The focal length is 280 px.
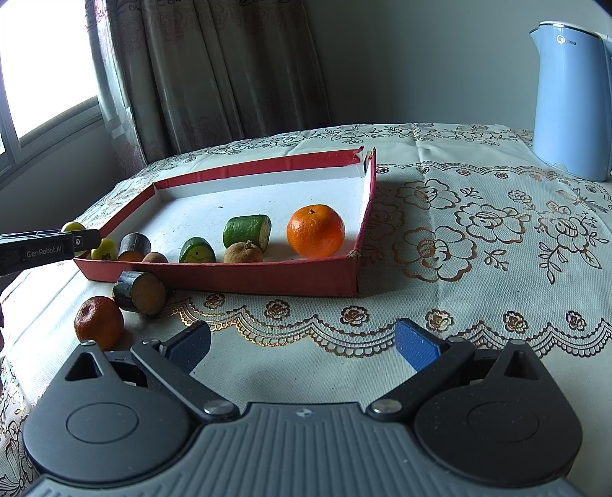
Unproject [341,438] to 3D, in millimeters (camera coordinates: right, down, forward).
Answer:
(8, 36, 47)

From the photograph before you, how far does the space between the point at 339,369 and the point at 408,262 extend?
9.8 centimetres

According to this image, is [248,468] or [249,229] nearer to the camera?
[248,468]

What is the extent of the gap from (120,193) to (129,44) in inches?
18.59

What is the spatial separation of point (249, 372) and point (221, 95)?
940mm

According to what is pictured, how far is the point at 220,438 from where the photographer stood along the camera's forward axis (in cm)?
4.6

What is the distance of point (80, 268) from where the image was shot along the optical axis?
0.262 metres

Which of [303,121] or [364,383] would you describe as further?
[303,121]

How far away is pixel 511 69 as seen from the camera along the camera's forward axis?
60.1cm

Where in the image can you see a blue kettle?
(569,104)

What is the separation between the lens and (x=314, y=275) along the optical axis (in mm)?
178

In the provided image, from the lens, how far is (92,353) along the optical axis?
0.070 metres

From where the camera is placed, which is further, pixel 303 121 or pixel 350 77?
pixel 303 121

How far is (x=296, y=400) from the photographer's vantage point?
13.7cm

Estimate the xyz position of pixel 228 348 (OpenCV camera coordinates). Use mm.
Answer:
(-47, 60, 172)

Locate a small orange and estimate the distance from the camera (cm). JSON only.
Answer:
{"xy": [98, 322], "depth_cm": 17.1}

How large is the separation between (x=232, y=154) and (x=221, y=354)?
46.1 cm

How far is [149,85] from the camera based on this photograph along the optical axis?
0.649 meters

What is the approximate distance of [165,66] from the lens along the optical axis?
631 millimetres
